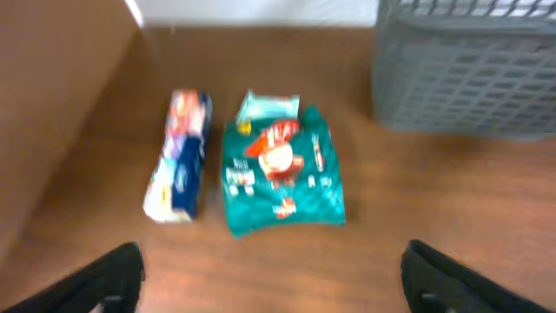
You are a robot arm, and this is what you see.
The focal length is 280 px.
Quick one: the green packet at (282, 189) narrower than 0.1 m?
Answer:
No
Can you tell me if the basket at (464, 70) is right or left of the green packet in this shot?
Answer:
Right
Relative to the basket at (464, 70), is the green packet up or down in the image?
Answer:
Down
